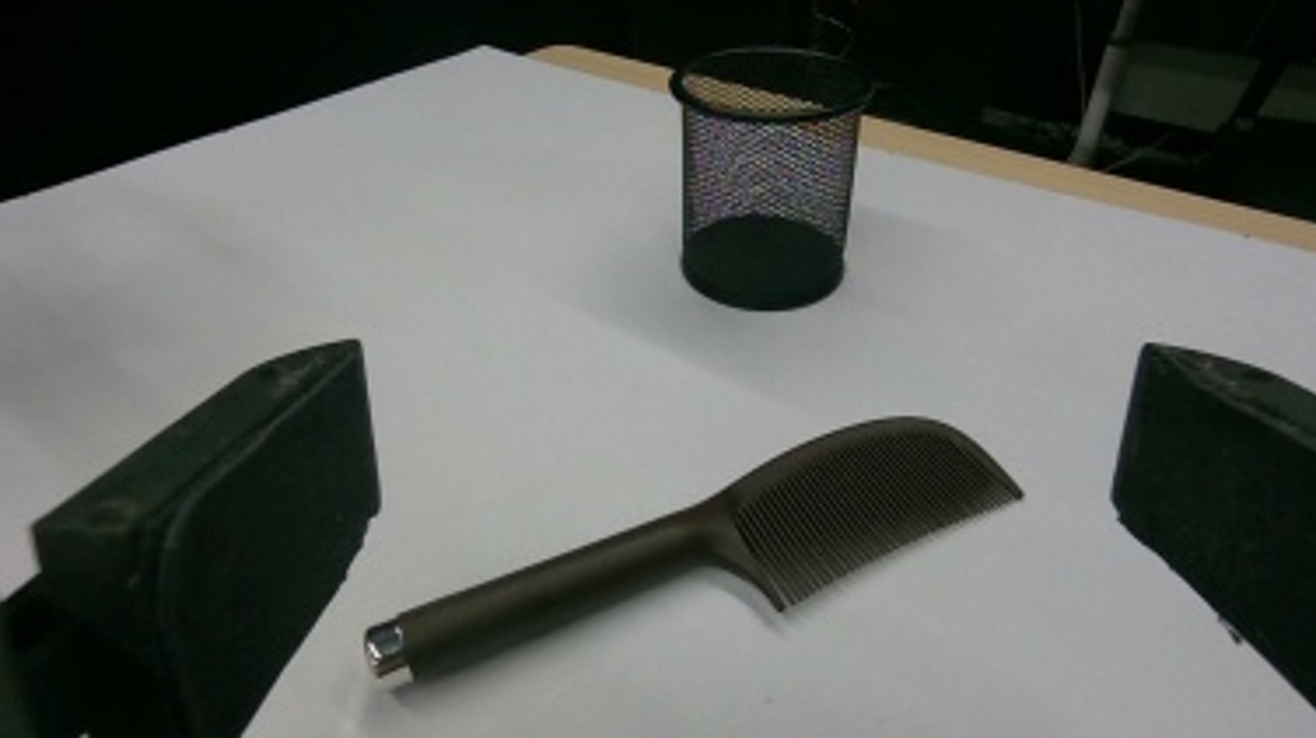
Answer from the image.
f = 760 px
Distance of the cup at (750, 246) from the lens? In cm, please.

34.3

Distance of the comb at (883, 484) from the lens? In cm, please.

26.4

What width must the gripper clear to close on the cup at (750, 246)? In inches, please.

2.9

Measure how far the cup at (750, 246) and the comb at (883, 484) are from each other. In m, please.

0.126

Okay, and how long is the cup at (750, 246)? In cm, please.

12.7

